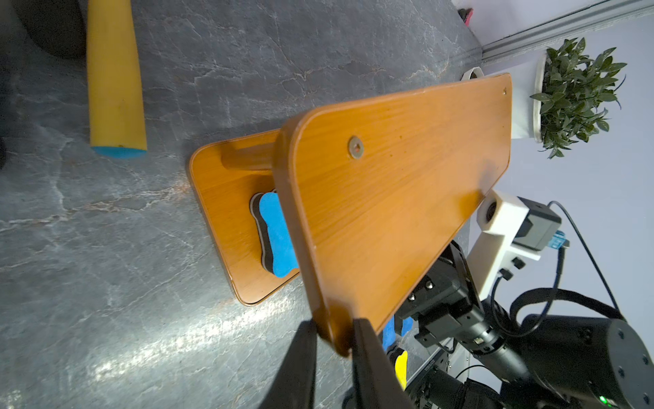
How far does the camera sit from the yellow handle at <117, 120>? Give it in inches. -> 5.0 inches
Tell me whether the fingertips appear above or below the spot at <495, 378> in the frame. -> above
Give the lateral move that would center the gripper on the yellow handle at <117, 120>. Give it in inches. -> left 4.7 inches
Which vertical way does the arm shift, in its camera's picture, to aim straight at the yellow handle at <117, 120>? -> up
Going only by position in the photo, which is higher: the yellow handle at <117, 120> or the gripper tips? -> the yellow handle at <117, 120>
